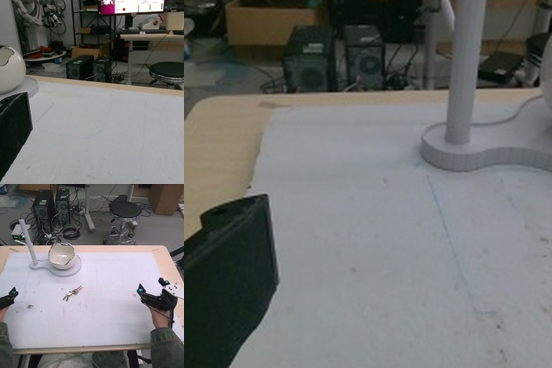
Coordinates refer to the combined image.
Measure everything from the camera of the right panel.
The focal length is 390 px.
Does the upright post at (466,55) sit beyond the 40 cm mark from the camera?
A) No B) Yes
A)
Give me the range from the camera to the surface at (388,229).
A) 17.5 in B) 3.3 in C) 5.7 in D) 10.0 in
D)
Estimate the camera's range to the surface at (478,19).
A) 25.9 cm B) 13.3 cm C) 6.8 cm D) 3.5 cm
A)
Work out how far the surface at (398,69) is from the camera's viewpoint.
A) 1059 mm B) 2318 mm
B)
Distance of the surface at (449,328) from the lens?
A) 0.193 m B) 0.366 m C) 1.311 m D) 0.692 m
A)
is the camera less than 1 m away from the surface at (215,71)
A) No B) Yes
A)
